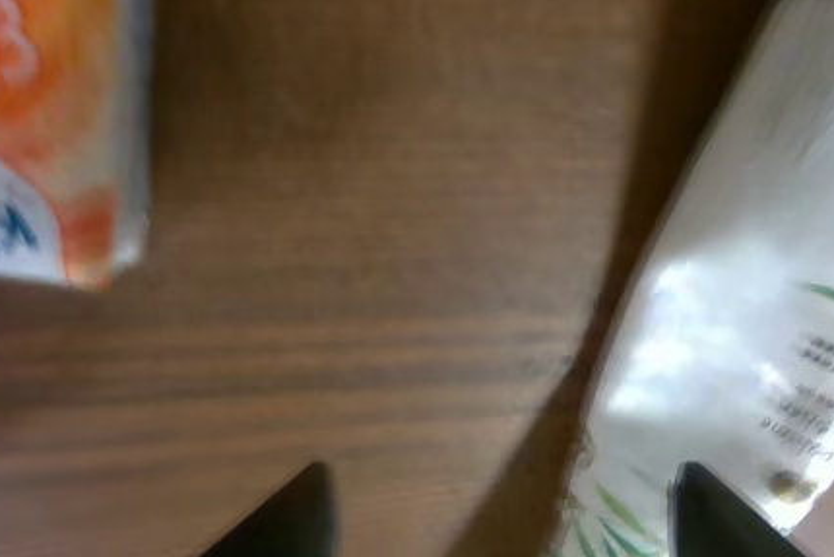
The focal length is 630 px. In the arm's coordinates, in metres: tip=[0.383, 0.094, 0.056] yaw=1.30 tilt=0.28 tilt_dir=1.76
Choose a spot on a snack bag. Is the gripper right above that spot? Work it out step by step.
Snack bag: pixel (16, 6)
Going straight down, the gripper lands at: (429, 333)
Offset right in the picture ~ -0.063 m
Offset up in the picture ~ 0.071 m
Picture right, in the arm's axes = (cos(yaw), sin(yaw)) = (cos(1.30), sin(1.30)) = (0.267, 0.964)
Picture up, in the arm's axes = (-sin(yaw), cos(yaw)) = (-0.964, 0.267)
Move = offset right * picture right + offset up * picture up = -0.063 * (0.267, 0.964) + 0.071 * (-0.964, 0.267) = (-0.085, -0.042) m
Goal = tip + move = (0.383, 0.094) + (-0.085, -0.042) = (0.298, 0.052) m
Distance to move = sqrt((-0.085)**2 + (-0.042)**2) = 0.095 m
Lined up (within 0.02 m)? 0.095 >= 0.02, so no
